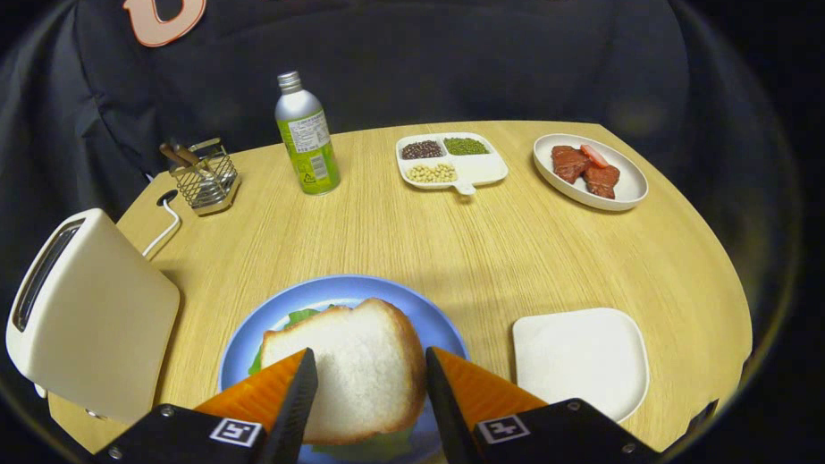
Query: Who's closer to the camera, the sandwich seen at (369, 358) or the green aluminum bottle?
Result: The sandwich.
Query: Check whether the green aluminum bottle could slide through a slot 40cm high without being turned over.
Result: Yes.
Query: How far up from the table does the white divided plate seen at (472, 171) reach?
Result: 2.0cm.
